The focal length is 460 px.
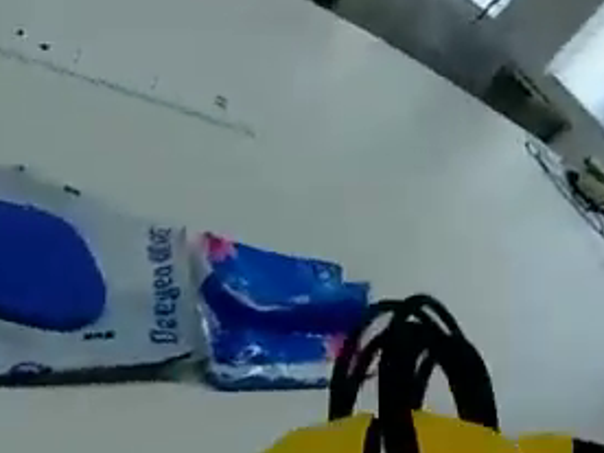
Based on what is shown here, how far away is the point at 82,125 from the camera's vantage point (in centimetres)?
33.3

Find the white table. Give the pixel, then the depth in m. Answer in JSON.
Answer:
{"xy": [117, 20], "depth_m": 0.459}

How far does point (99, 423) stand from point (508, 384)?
0.37 m

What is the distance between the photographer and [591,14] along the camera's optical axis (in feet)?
7.08

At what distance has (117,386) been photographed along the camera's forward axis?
0.22 metres

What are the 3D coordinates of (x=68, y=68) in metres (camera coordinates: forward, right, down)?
(0.365, -0.217, -0.137)

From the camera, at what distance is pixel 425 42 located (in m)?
1.44

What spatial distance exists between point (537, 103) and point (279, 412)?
2.23m

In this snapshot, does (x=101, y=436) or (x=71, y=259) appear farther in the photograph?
(x=71, y=259)

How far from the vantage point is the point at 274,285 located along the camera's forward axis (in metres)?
0.31

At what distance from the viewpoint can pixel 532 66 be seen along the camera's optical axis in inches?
97.46

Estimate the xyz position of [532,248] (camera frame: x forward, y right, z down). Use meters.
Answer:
(0.687, 0.374, 0.038)

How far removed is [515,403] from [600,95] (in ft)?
7.86

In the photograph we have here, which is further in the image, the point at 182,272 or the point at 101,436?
the point at 182,272

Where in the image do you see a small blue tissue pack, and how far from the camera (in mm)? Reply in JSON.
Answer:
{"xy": [270, 320], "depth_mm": 291}

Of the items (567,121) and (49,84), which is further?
(567,121)

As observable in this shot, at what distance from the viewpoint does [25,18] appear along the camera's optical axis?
14.54 inches

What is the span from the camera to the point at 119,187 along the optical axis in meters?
0.32

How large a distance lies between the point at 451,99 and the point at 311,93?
0.58m
